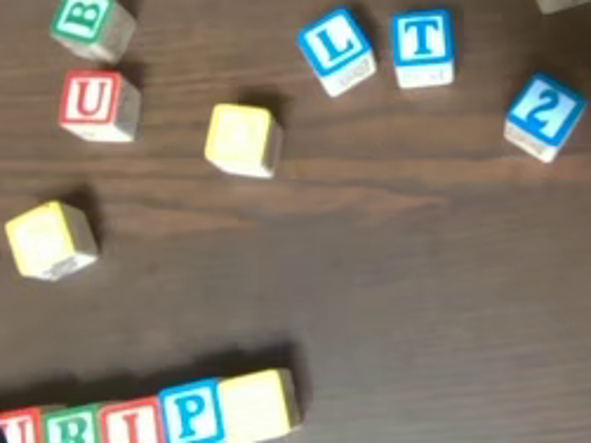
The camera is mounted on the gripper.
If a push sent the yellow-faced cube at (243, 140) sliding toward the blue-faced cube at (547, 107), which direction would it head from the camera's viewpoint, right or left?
right
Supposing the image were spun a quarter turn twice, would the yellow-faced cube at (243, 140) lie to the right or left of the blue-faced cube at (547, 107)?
right
